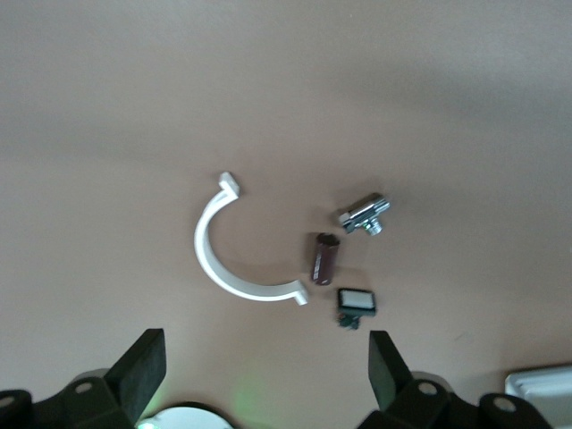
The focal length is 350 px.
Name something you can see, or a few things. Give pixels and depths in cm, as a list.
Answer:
- small chrome fitting (365, 214): 40.0 cm
- dark brown block (325, 257): 41.9 cm

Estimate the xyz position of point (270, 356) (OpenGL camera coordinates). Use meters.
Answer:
(-0.029, -0.217, -0.545)

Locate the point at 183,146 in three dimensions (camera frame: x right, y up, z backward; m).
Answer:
(-0.117, 0.081, -0.385)

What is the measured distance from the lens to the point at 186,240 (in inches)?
17.54

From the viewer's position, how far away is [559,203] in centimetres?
40.2

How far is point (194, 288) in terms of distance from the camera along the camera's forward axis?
484mm

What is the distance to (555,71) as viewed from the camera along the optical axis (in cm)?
33.5

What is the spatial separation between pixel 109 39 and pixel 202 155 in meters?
0.141

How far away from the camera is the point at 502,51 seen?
32.8 cm

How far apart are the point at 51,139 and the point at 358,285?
0.413 metres

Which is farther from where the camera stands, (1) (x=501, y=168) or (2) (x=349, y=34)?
(1) (x=501, y=168)

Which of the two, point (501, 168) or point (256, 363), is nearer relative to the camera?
point (501, 168)

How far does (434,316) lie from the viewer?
49.3cm

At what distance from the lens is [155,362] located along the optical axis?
0.141m

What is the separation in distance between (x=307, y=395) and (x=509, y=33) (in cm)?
57.2

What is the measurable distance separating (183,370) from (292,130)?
1.431 ft

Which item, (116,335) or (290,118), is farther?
(116,335)

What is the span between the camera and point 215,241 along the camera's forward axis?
1.460ft
